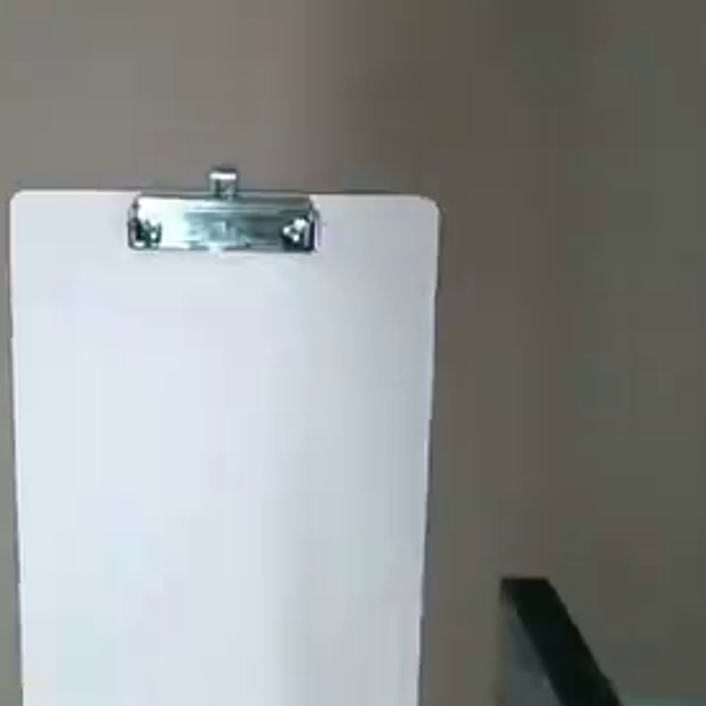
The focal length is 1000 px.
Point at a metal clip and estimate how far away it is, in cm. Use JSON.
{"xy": [223, 218], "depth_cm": 51.6}
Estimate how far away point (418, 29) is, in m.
0.50
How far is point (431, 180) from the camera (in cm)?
51.4
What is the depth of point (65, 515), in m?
0.54
